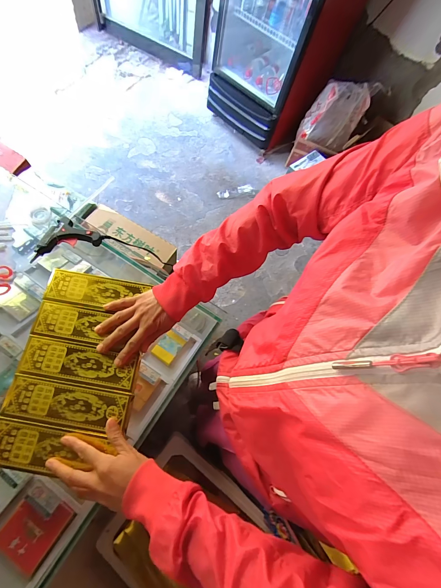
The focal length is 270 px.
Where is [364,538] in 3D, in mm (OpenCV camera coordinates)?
(83, 146, 179)

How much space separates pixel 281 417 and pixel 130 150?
183.7 cm

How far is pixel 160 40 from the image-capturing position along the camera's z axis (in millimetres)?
1996

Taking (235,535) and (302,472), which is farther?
(235,535)

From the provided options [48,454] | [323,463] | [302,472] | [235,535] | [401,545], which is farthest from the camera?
[48,454]

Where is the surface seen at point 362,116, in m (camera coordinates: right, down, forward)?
(0.764, -0.998, 1.600)

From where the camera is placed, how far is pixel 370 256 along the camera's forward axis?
23.4cm

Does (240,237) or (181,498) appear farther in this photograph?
(240,237)

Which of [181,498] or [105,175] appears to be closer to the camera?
[181,498]

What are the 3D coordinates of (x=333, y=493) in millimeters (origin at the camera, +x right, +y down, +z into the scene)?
(74, 135, 199)

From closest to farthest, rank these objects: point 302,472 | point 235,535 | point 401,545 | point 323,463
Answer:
point 401,545 → point 323,463 → point 302,472 → point 235,535

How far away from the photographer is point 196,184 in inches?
64.97

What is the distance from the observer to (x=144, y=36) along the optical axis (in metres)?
1.97

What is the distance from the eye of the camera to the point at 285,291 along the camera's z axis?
60.71 inches

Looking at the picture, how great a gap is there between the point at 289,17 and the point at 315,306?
2054 mm

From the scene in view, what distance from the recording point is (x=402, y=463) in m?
0.17

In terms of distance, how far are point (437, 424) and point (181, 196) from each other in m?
1.63

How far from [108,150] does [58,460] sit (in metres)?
1.74

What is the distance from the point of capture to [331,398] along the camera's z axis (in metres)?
0.21

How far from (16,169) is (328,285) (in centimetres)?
105.5

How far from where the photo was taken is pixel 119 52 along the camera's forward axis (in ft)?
6.35

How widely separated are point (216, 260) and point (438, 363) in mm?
301

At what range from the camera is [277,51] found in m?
1.66
